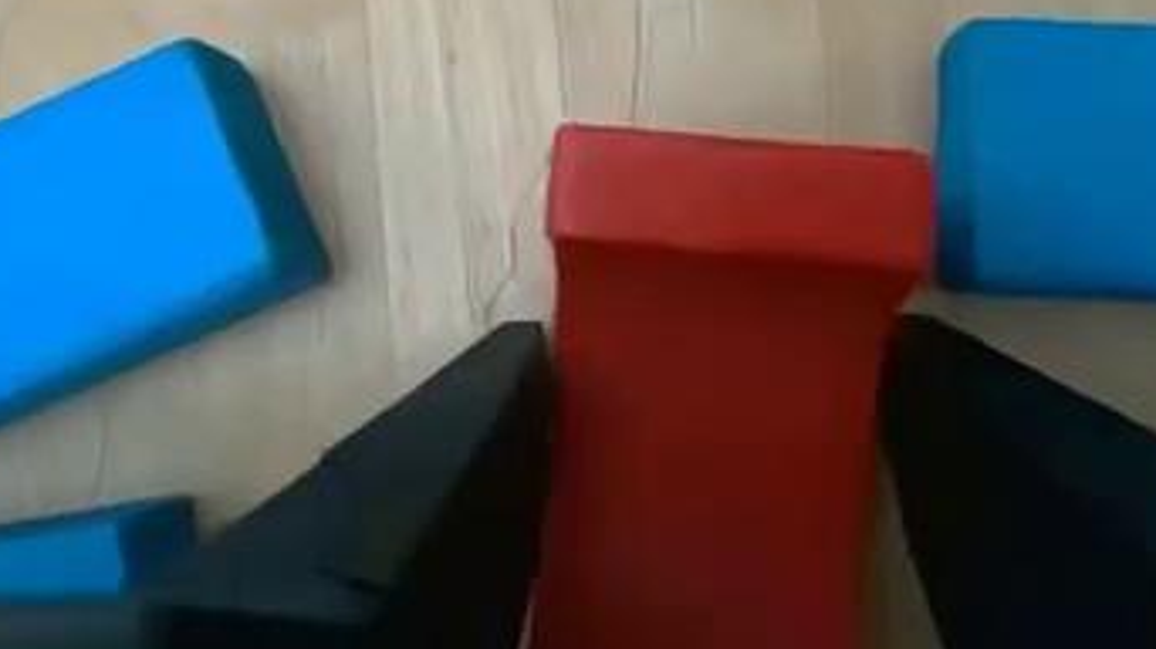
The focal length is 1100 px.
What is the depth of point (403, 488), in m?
0.070
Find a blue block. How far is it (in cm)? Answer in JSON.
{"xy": [89, 231], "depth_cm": 9.4}
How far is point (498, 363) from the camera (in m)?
0.093
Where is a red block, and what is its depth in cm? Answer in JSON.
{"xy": [735, 241], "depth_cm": 8.5}
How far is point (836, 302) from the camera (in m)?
0.093
